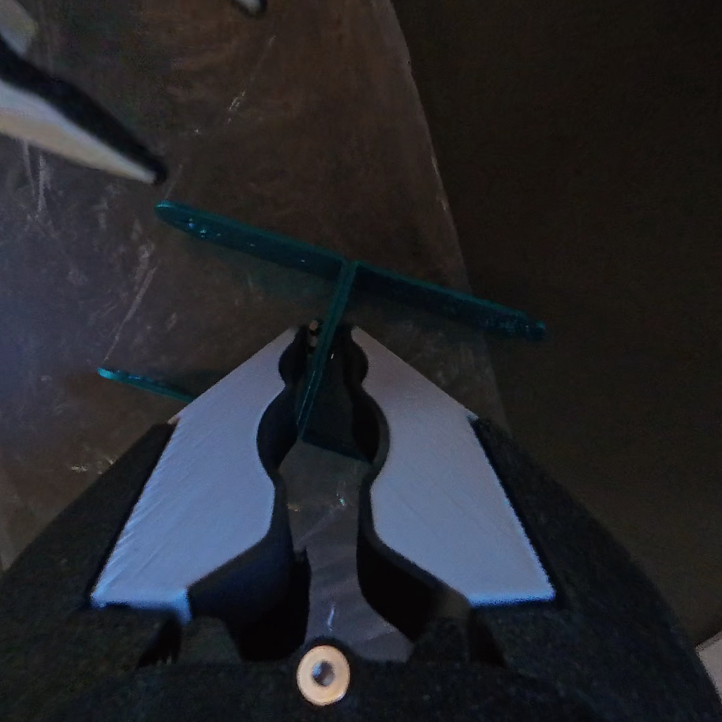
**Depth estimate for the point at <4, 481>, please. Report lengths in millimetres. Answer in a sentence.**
Relative to the camera, the point at <4, 481> sits at a depth of 147 millimetres.

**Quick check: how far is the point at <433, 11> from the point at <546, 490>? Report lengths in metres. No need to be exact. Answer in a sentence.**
The point at <546, 490> lies at a distance from the point at <433, 11> of about 0.17 metres.

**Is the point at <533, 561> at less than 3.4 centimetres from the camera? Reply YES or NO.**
NO

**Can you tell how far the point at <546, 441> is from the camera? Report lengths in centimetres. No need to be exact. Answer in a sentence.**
The distance between the lens and the point at <546, 441> is 16 centimetres.

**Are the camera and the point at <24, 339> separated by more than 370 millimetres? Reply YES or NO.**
NO

